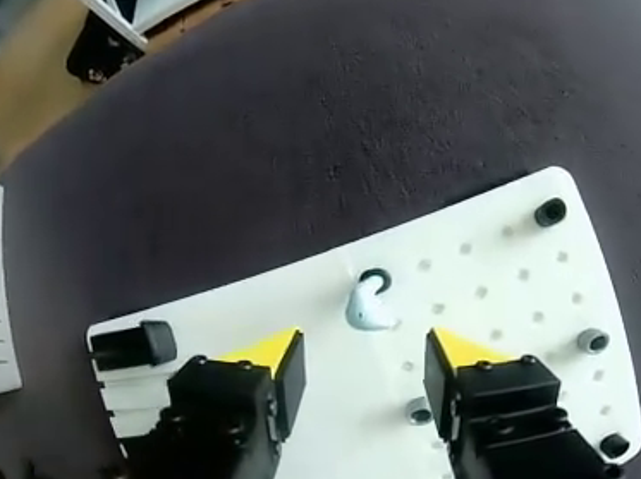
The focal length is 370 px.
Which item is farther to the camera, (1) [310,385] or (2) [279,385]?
(1) [310,385]

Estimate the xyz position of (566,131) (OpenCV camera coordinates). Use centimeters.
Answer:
(11.8, -5.1, 14.2)

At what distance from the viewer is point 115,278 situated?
8.29 inches

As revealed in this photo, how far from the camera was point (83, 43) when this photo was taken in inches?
48.11

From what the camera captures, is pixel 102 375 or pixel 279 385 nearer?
pixel 279 385

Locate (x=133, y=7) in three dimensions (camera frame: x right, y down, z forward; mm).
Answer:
(-837, -927, 1151)

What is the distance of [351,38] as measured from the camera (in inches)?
7.15

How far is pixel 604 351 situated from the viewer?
0.121 meters

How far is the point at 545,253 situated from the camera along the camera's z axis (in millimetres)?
135

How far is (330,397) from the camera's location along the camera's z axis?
156 mm

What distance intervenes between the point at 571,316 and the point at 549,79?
0.120m

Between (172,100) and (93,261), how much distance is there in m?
0.123

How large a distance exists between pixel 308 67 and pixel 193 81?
0.081m

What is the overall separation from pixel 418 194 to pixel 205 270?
11.7 cm

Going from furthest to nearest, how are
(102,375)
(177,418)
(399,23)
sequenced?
(102,375) > (399,23) > (177,418)

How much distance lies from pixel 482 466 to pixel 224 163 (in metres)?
0.182

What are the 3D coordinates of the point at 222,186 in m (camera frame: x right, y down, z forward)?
(-0.054, -0.028, 0.192)

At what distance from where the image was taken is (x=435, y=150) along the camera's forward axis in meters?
0.161

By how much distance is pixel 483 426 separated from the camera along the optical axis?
2.71 inches

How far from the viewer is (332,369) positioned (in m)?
0.157

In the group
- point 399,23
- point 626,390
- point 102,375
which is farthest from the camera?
point 102,375

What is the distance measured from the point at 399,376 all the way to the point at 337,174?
98 millimetres

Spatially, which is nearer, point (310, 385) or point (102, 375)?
point (310, 385)
